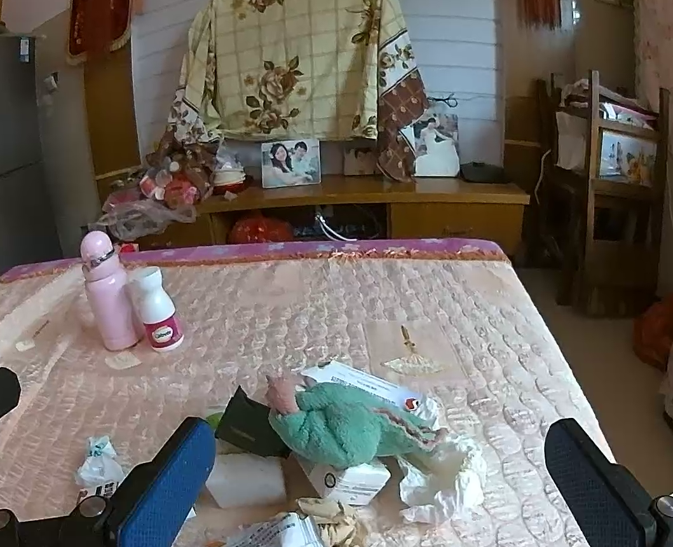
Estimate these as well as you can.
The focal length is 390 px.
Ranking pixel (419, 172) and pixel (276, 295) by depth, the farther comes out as pixel (419, 172).
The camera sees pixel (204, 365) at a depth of forty-five centimetres.
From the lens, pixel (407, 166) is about one hundred fifty-five centimetres away.
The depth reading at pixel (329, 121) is one hundred fifty-four centimetres.
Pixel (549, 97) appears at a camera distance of one hundred thirty-eight centimetres.
